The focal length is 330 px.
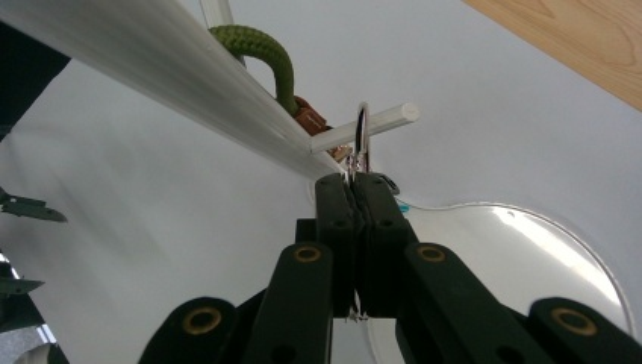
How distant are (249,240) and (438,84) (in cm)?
21.2

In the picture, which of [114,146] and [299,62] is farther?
[114,146]

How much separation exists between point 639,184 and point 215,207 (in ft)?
1.09

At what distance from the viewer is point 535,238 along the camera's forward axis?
23.4 cm

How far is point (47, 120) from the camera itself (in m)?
0.38

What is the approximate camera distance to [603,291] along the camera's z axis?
22.0cm

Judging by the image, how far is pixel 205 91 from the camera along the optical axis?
0.07 metres

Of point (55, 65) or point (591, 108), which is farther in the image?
point (55, 65)

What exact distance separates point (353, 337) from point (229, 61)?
0.24 meters

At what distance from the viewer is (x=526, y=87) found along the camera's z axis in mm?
255

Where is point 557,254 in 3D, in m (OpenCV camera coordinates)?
(0.167, 0.051, 0.229)

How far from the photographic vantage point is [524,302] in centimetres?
23.1

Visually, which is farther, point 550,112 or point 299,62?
point 299,62

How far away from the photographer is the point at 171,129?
33.5 centimetres

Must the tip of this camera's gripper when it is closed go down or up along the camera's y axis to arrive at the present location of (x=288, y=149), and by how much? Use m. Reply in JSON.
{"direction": "up", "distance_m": 0.019}

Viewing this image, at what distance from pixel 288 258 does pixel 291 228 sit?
220mm

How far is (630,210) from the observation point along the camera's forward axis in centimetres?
22.7

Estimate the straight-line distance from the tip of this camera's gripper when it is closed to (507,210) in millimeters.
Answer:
182

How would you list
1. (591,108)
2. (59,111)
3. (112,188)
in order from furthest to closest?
(59,111)
(112,188)
(591,108)

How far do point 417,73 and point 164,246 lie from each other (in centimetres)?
28.4

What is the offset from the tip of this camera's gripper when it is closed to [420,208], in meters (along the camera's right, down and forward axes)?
(0.069, 0.014, 0.144)

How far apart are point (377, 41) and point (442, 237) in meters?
0.18

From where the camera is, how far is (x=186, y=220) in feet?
1.04

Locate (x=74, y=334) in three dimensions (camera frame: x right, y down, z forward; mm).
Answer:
(-251, 156, 334)

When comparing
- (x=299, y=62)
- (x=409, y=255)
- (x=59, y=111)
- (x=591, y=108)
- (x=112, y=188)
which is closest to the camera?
(x=409, y=255)

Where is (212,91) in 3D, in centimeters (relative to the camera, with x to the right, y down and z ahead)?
(-2.5, -2.1, 7.7)

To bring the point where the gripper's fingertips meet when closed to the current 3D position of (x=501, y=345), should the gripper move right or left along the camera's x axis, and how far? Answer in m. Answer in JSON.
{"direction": "right", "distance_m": 0.018}
